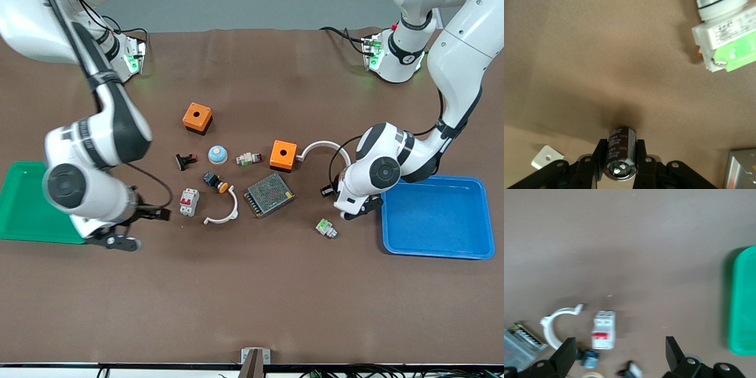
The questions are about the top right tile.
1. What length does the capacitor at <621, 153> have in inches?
1.9 inches.
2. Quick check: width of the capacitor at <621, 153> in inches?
1.0 inches.
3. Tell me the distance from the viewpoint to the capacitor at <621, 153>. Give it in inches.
5.0 inches.
